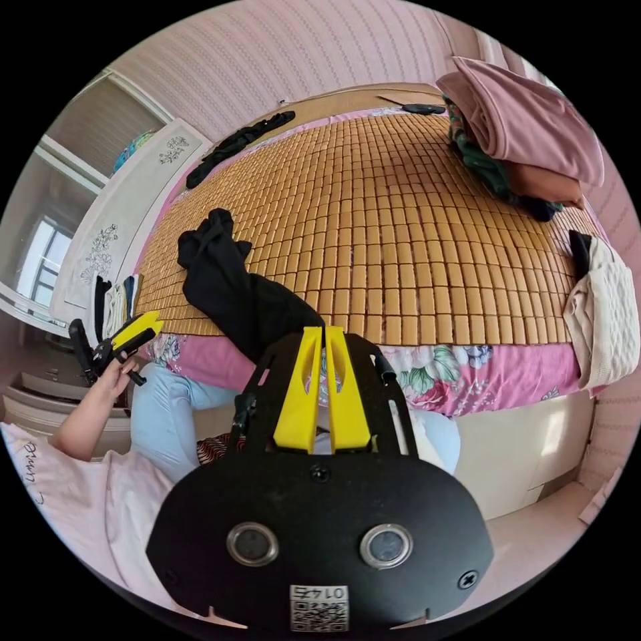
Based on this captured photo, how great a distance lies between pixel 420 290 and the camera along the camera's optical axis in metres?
0.218

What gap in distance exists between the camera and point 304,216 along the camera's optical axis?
0.317 meters

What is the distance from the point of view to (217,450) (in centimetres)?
34.6

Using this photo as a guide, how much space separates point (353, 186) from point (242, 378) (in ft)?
1.346

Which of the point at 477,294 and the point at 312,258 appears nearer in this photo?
the point at 477,294

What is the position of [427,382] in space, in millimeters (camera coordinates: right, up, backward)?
(127, -69, -199)

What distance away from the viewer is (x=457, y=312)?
0.196 meters

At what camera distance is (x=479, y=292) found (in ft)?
0.621

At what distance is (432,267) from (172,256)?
2.448 feet

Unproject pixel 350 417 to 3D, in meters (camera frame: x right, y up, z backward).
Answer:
(0.010, -0.034, -0.064)

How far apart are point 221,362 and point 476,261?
17.61 inches

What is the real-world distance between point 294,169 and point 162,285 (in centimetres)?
53.6

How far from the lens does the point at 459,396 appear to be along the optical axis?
0.607 ft

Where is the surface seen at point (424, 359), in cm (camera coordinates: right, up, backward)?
(12.4, -4.0, -20.3)

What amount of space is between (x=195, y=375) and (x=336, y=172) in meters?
0.549

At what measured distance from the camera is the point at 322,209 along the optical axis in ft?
0.999

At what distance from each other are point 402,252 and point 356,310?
0.355 feet

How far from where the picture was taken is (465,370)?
18.2 cm

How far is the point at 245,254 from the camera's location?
13.31 inches

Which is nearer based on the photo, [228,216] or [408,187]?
[408,187]

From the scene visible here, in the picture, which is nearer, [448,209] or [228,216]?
[448,209]
